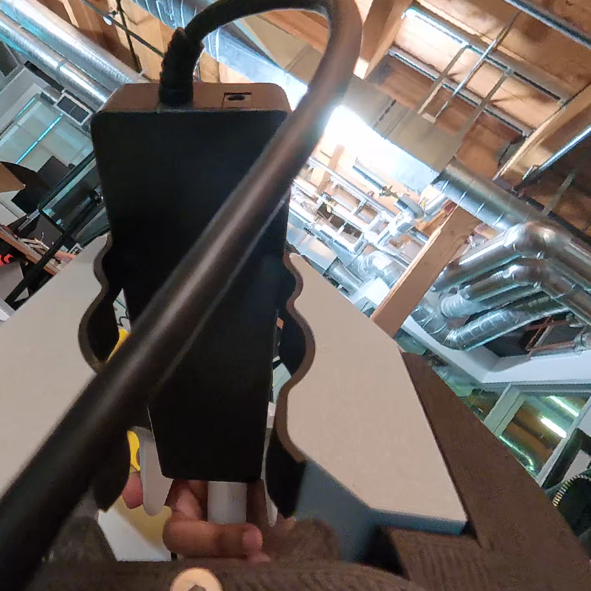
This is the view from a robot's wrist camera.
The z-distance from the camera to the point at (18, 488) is 4.4 cm.
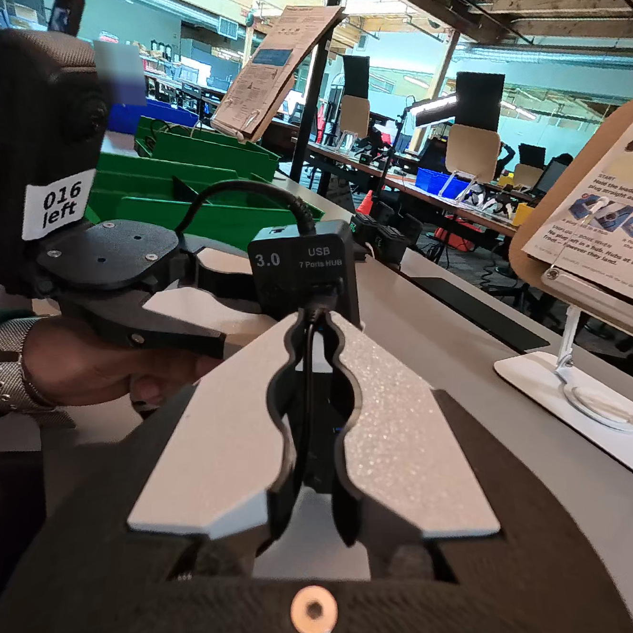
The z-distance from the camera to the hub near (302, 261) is 17.2 cm.
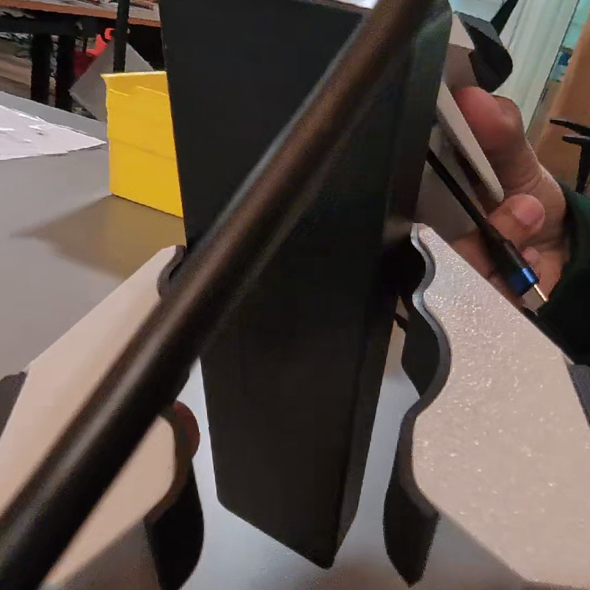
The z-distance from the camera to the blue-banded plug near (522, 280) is 21.8 cm.
